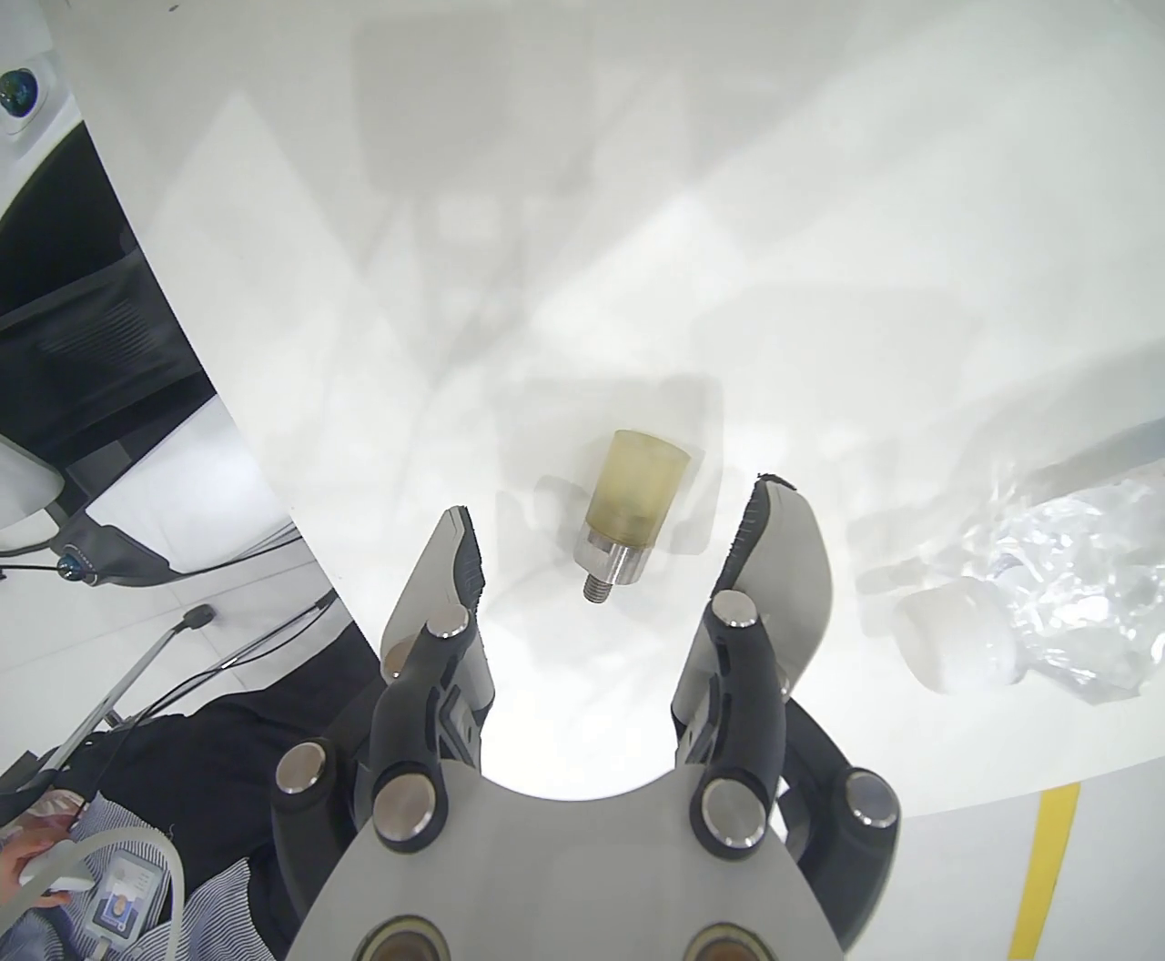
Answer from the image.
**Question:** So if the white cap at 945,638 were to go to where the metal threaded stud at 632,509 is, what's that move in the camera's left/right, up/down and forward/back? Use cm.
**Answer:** 8.7 cm to the left; 3.5 cm up; 2.1 cm forward

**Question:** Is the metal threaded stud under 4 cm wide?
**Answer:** yes

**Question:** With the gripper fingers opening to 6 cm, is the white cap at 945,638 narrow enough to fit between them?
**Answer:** yes

